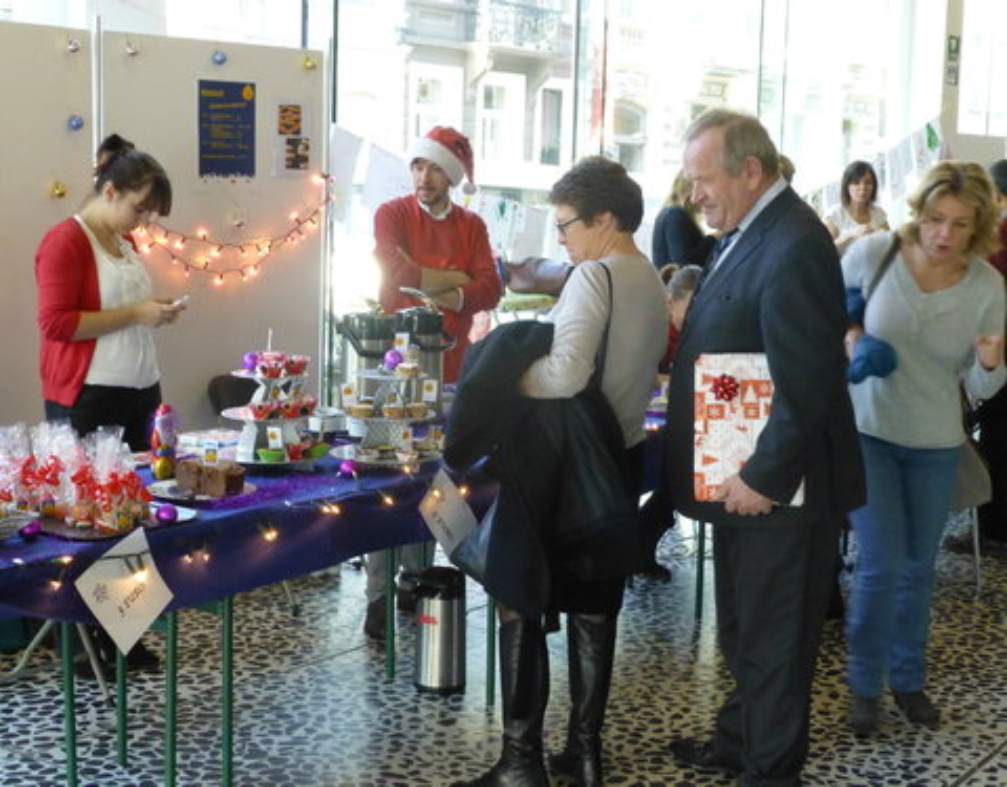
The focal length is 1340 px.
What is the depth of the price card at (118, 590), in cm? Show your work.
Opposite edges: (102, 555), (153, 624)
Physical size: about 15.5 cm
Apparent size = sqrt((153 - 102)^2 + (624 - 555)^2) = 86 px
Distance from the camera = focal length * physical size / apparent size = 1340 * 15.5 / 86 = 241.5 cm
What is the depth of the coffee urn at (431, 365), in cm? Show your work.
Opposite edges: (399, 310), (442, 412)
Physical size: about 29.3 cm
Apparent size = sqrt((442 - 399)^2 + (412 - 310)^2) = 111 px
Distance from the camera = focal length * physical size / apparent size = 1340 * 29.3 / 111 = 353.7 cm
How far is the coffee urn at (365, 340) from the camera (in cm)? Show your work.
Opposite edges: (335, 330), (395, 330)
Physical size: about 15.7 cm
Apparent size = 395 - 335 = 60 px
Distance from the camera = focal length * physical size / apparent size = 1340 * 15.7 / 60 = 350.6 cm
